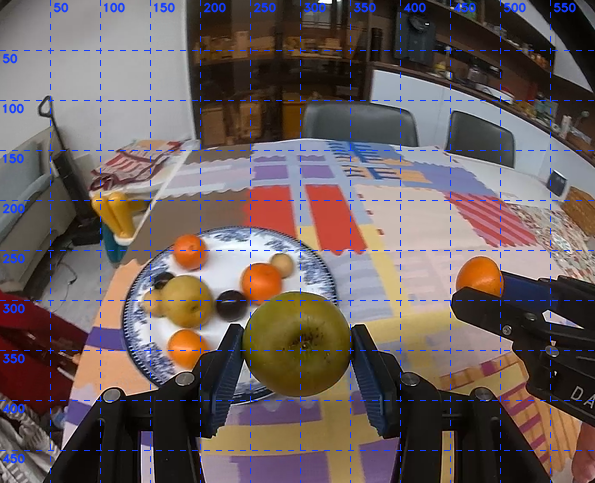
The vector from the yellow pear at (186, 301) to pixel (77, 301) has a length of 57.5 inches.
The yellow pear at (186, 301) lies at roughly 7.9 inches from the camera.
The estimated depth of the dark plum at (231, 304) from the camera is 8.6 inches.
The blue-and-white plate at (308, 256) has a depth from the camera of 11.3 inches.
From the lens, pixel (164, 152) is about 47.9 inches away.
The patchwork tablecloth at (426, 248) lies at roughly 12.8 inches from the camera.
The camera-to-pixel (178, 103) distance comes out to 50.7 inches.
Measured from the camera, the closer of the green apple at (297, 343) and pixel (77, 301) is the green apple at (297, 343).
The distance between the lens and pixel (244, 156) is 22.0 inches.
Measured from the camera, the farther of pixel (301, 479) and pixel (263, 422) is pixel (263, 422).
